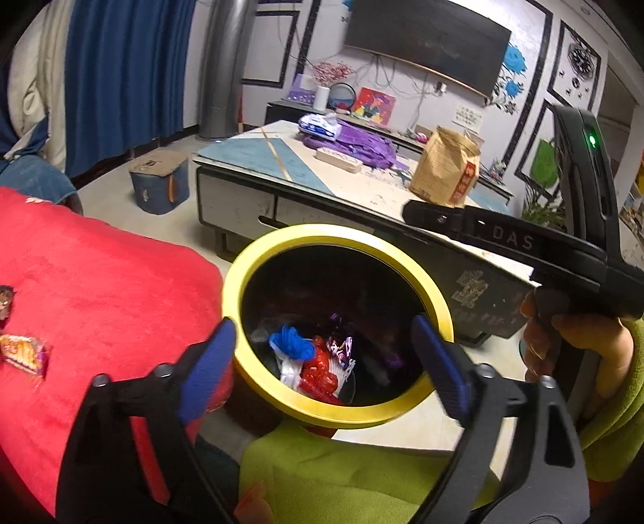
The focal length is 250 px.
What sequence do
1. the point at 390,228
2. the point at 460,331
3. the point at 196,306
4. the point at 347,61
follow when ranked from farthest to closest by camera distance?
the point at 347,61 → the point at 460,331 → the point at 390,228 → the point at 196,306

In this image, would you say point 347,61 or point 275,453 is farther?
point 347,61

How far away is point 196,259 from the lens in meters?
0.209

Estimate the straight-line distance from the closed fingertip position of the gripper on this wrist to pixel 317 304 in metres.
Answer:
0.309

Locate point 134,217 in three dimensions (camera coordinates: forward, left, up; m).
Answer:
(0.997, 0.962, 0.203)

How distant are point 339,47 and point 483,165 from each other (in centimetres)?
152.8

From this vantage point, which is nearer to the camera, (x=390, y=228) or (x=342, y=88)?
(x=390, y=228)

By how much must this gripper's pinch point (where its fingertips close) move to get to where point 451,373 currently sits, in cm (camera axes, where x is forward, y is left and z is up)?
(-5.6, -4.7, -0.8)

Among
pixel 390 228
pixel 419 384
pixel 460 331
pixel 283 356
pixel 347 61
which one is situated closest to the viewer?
pixel 419 384

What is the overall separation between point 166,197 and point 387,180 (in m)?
1.011

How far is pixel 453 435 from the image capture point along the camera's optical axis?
21.04 inches

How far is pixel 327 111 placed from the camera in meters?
1.620

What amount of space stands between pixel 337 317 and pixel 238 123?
2.300 metres

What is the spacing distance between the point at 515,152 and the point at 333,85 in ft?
5.316

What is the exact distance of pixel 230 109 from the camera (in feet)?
5.978

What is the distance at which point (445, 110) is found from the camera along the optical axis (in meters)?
1.531

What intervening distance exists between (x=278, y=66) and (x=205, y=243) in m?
1.783

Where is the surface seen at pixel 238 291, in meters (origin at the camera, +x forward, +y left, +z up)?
(0.246, 0.087, -0.036)

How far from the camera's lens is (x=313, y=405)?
17.3cm

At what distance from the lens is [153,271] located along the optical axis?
162 mm

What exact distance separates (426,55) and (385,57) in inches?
13.11

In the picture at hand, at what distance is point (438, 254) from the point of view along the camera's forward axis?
61.6 centimetres

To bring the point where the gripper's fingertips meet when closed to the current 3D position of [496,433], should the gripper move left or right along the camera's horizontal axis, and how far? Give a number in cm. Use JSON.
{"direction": "right", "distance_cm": 5.0}

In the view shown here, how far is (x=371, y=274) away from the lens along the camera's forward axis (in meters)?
0.373

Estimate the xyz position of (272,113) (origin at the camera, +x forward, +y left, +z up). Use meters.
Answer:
(1.602, 0.365, 1.066)

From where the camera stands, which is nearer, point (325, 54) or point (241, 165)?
point (241, 165)

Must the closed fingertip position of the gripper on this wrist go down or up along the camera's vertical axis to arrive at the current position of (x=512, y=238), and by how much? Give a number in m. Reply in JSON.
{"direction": "up", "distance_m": 0.043}
